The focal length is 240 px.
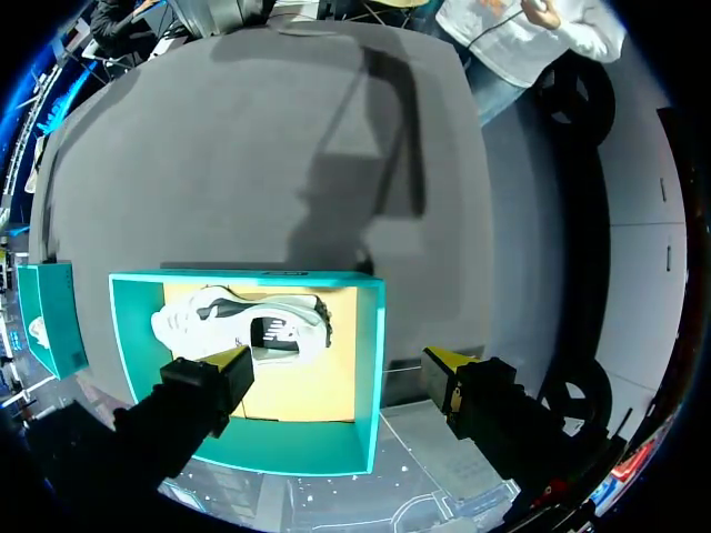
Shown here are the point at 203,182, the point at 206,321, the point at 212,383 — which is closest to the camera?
the point at 212,383

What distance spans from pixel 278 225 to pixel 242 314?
0.157m

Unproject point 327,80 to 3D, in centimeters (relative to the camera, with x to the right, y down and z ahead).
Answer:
(-3.9, -36.0, 35.2)

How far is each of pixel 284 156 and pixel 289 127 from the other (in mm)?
59

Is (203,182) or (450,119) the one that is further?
(450,119)

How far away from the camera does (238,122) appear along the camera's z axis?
33.9 centimetres

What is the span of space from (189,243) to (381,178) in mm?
351

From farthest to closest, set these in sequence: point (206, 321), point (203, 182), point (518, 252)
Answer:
point (518, 252), point (203, 182), point (206, 321)

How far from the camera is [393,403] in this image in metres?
0.397

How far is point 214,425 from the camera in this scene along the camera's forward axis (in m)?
0.061

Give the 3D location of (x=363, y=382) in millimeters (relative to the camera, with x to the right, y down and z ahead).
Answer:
(24, 170, 312)

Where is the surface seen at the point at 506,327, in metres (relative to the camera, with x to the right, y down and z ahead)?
(0.354, 0.137, 0.425)

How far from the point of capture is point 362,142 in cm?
36.7

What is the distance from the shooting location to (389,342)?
15.33 inches

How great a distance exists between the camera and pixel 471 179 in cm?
39.5

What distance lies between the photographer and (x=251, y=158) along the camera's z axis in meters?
0.347

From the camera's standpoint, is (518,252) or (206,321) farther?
(518,252)

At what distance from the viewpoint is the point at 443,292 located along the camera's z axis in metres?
0.396

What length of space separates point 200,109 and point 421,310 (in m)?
0.584

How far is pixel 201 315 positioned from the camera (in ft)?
0.902

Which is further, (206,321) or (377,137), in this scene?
(377,137)

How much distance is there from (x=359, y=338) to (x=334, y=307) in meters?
0.063

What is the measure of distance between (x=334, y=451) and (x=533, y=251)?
0.587 m
